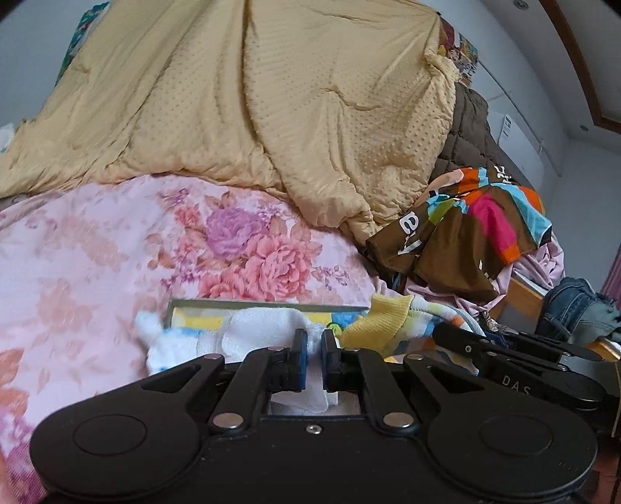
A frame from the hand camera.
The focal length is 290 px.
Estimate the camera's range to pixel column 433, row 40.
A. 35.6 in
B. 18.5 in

A.

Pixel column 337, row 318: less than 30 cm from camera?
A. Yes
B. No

B.

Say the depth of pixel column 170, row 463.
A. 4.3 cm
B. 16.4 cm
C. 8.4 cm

A.

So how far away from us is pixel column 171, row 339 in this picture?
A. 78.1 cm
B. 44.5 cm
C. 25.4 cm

C.

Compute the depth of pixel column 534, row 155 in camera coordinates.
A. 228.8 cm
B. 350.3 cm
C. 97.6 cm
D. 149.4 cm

D.

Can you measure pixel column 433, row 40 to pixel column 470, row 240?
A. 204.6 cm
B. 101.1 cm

B.

